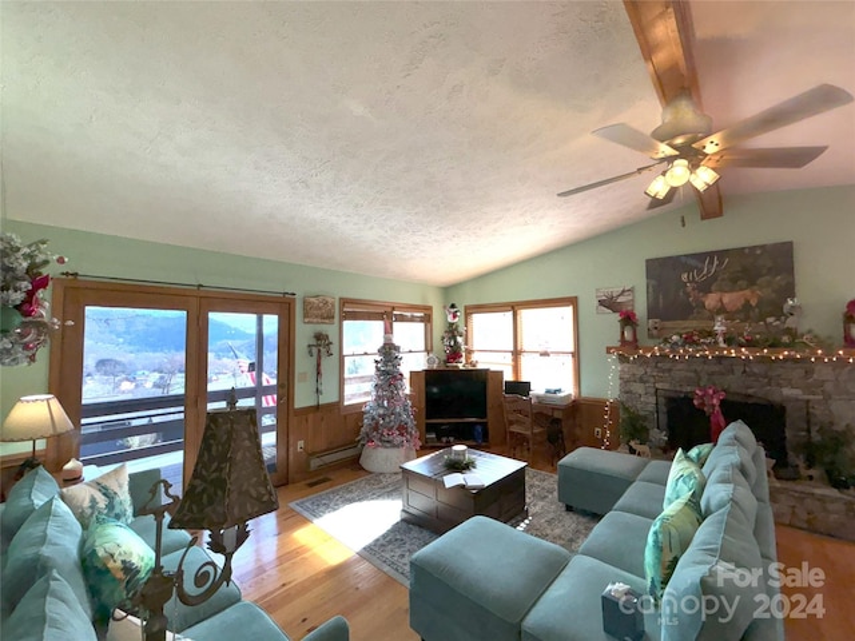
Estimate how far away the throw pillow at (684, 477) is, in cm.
200.6
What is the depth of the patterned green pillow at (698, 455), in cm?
252.7
